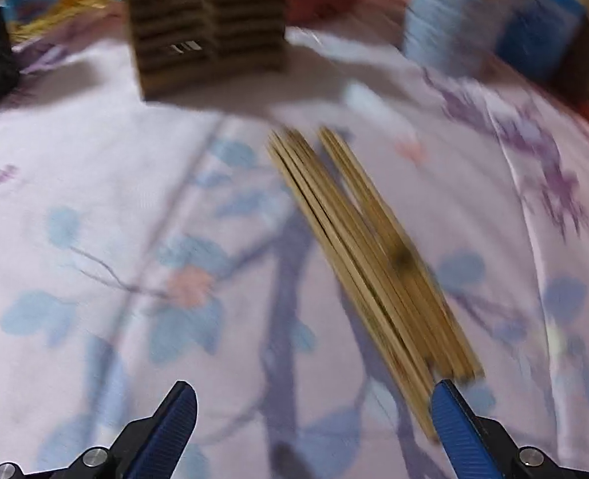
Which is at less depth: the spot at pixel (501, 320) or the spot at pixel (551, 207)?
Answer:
the spot at pixel (501, 320)
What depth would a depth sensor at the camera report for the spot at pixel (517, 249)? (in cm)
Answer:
22.6 centimeters
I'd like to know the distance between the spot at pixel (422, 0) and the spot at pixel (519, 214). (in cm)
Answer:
28.4 centimeters
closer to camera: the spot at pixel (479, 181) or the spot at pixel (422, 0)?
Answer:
the spot at pixel (479, 181)
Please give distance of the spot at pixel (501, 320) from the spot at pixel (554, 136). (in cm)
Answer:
30.0 centimeters
